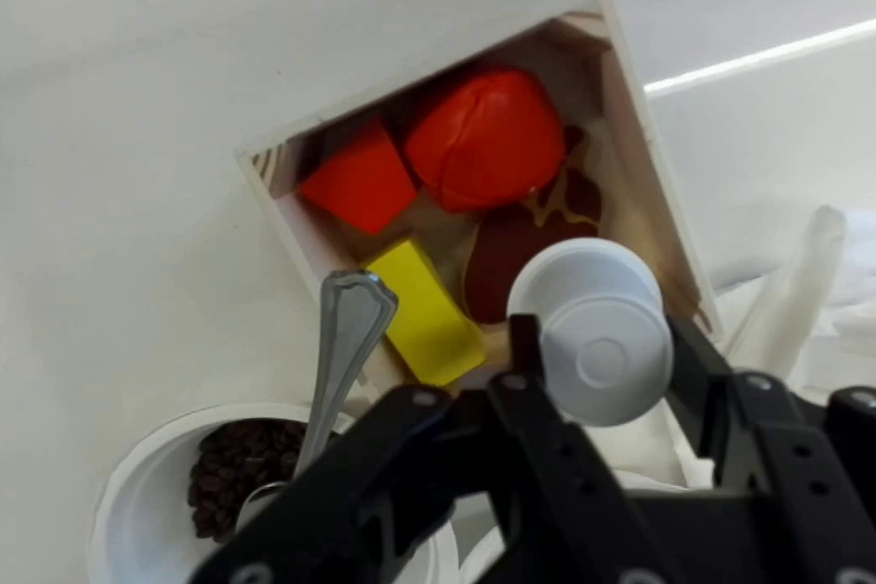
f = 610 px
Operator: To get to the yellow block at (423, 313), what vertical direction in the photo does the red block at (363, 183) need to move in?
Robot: down
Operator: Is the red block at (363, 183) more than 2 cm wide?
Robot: yes
